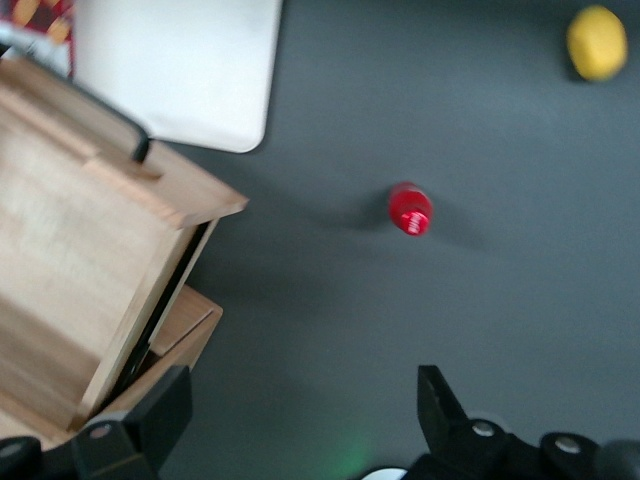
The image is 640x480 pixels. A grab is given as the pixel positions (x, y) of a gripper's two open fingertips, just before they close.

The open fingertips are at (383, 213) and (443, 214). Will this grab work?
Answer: Yes

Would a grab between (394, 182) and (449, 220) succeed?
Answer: No

